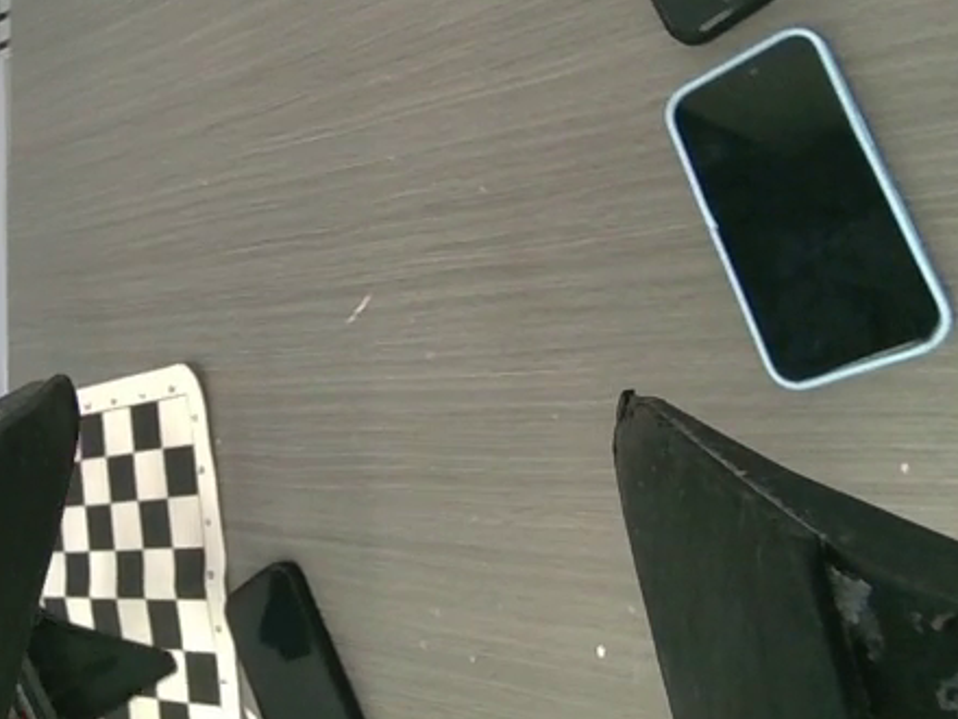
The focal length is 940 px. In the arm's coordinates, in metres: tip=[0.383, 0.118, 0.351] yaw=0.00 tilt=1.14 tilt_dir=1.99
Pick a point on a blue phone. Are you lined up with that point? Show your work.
Blue phone: at (830, 273)
Going straight down, the gripper lands at: (870, 405)
Gap right in the picture ~ -0.010 m
Gap up in the picture ~ 0.057 m
Picture right, in the arm's axes = (cos(yaw), sin(yaw)) = (cos(0.00), sin(0.00)) = (1.000, 0.000)
Picture up, in the arm's axes = (-sin(yaw), cos(yaw)) = (0.000, 1.000)
Move = gap right * picture right + gap up * picture up = -0.010 * (1.000, 0.000) + 0.057 * (0.000, 1.000) = (-0.010, 0.057) m
New position = tip + move = (0.383, 0.118) + (-0.010, 0.057) = (0.373, 0.175) m
Length of the move = sqrt((-0.010)**2 + 0.057**2) = 0.058 m
Lined up (within 0.02 m)? 0.058 >= 0.02, so no
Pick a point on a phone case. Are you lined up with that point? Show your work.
Phone case: at (791, 33)
Going straight down, the gripper lands at: (870, 405)
Gap right in the picture ~ -0.021 m
Gap up in the picture ~ 0.166 m
Picture right, in the arm's axes = (cos(yaw), sin(yaw)) = (cos(0.00), sin(0.00)) = (1.000, 0.000)
Picture up, in the arm's axes = (-sin(yaw), cos(yaw)) = (0.000, 1.000)
Move = gap right * picture right + gap up * picture up = -0.021 * (1.000, 0.000) + 0.166 * (0.000, 1.000) = (-0.021, 0.166) m
New position = tip + move = (0.383, 0.118) + (-0.021, 0.166) = (0.362, 0.284) m
Length of the move = sqrt((-0.021)**2 + 0.166**2) = 0.167 m
Lined up (within 0.02 m)? 0.167 >= 0.02, so no
